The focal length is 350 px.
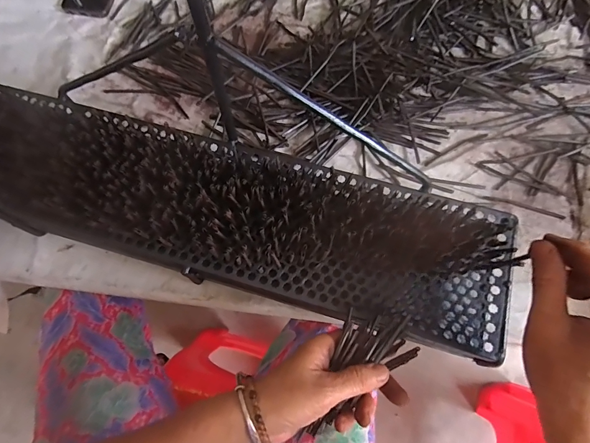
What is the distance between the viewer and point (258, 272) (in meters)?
0.34

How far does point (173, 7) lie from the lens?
0.55 meters

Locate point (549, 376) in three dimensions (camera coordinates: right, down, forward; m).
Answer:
(0.174, 0.106, 0.253)

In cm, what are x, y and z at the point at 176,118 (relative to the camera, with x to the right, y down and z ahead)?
(-16.8, -14.4, 48.2)

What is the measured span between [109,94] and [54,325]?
32.8cm

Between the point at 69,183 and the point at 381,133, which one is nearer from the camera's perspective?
the point at 69,183

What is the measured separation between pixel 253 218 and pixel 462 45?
1.376ft

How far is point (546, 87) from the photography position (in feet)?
1.67

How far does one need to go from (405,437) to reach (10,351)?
107.7 cm

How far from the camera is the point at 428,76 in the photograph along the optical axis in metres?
0.49

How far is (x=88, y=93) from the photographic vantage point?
1.600 feet

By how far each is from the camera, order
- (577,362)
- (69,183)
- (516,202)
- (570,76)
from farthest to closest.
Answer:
(570,76) → (516,202) → (69,183) → (577,362)

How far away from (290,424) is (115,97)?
1.549 feet

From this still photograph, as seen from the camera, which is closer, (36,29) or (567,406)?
(567,406)

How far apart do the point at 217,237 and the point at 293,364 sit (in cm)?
13.1

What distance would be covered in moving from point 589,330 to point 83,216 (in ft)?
1.32

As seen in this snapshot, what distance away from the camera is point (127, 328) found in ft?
1.62

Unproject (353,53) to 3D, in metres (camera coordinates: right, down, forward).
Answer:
(0.077, -0.225, 0.477)

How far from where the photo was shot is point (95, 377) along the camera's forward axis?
423 millimetres

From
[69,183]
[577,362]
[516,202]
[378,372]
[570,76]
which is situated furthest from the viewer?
[570,76]

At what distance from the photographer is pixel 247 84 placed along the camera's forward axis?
0.50 m

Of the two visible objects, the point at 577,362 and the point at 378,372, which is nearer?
the point at 577,362

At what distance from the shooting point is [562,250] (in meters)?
0.26
